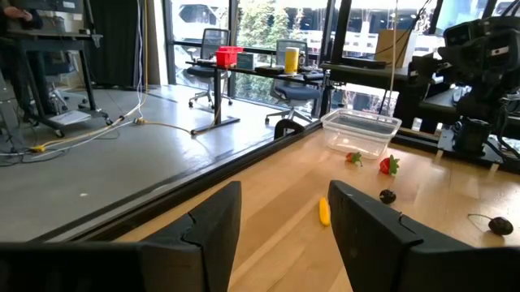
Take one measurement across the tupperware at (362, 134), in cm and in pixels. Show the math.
Actual span ≈ 14.9 cm
Edges: (323, 127), (391, 140)
Span in the image = √((391 - 323)² + (140 - 127)²) = 69 px
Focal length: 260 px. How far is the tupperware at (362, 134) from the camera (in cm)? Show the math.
Distance = focal length · actual span / span in the image = 260 · 14.9 / 69 = 56.1 cm
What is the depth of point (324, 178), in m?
0.505
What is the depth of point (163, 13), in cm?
445.5
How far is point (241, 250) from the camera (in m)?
0.325
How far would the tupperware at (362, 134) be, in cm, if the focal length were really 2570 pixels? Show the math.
Distance = focal length · actual span / span in the image = 2570 · 14.9 / 69 = 555.0 cm
